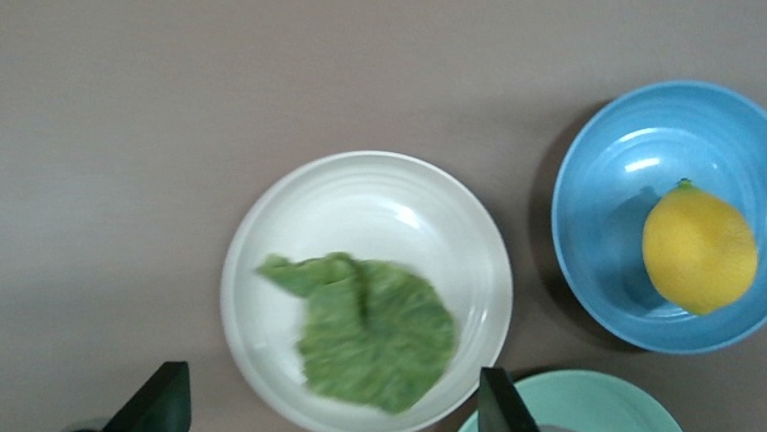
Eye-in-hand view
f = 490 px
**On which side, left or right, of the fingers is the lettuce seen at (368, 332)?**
right

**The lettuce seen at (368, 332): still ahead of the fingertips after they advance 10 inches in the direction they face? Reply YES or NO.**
NO

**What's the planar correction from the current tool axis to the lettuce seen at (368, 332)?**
right 0.5 inches and down 1.7 inches

